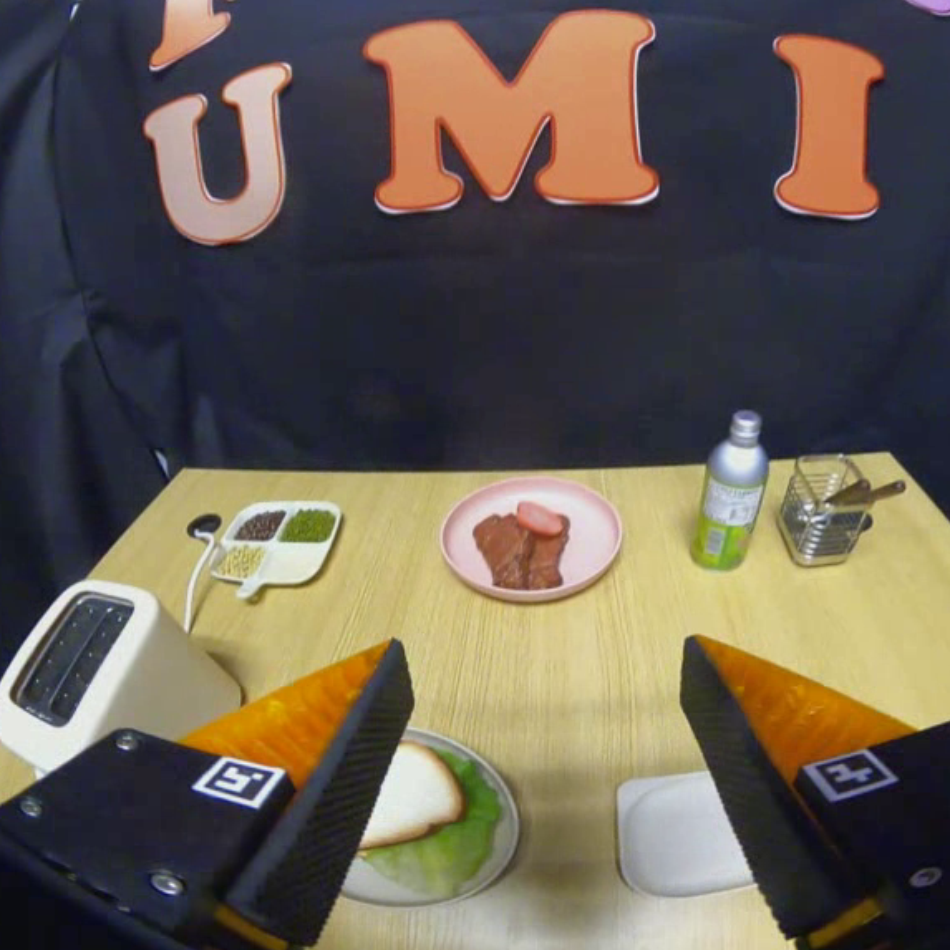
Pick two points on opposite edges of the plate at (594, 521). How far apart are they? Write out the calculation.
Actual size ≈ 20.7 cm
Edge pixels: (440, 539), (620, 539)
Size in pixels = 620 - 440 = 180 px
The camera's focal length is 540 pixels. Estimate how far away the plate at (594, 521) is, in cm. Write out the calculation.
Distance = focal length × actual size / size in pixels = 540 × 20.7 / 180 = 62.1 cm
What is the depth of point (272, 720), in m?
0.092
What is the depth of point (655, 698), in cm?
41.2
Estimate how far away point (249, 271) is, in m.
0.752
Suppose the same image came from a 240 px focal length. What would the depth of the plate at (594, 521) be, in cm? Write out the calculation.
Distance = focal length × actual size / size in pixels = 240 × 20.7 / 180 = 27.6 cm
